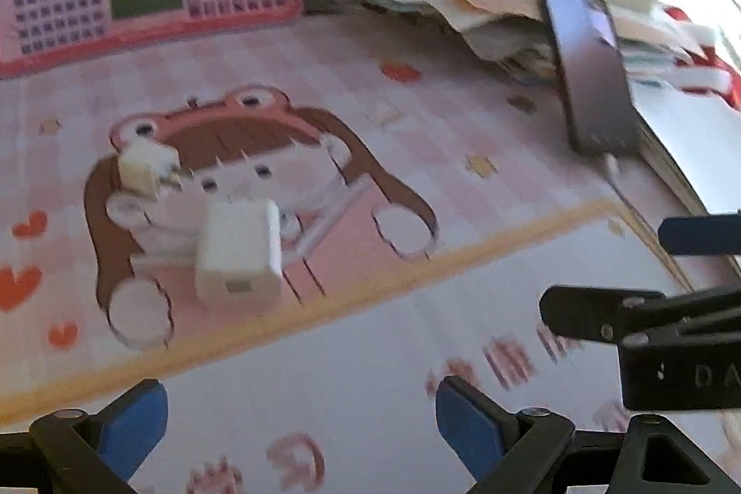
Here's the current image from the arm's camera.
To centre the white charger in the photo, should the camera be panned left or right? left
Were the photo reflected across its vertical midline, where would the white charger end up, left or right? right
